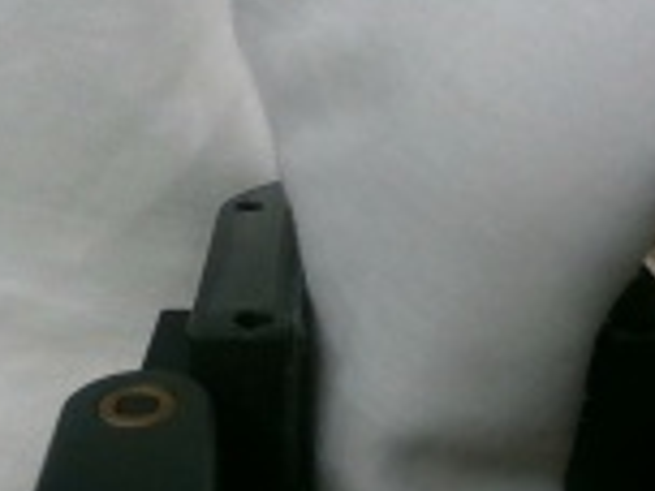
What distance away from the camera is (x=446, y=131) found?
0.066m

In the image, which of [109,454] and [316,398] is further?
[316,398]

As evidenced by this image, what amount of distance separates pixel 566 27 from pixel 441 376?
2.7 centimetres

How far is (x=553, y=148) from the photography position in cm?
6.2

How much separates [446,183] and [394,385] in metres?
0.016

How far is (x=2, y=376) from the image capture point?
9.9 centimetres

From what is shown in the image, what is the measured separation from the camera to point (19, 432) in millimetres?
99

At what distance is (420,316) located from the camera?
0.228 feet

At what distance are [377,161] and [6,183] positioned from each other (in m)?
0.046

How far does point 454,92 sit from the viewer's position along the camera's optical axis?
6.6 centimetres

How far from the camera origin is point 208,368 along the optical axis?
0.068m

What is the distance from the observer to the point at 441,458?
2.93 inches

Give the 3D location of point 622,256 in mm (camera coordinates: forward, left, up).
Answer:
(66, -21, -1)

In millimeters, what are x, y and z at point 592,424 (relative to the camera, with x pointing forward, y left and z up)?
(75, -21, -14)

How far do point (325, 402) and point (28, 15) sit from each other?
49mm

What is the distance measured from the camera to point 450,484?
0.076 m

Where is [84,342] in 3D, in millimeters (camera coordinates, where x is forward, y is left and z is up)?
(100, 26, -10)
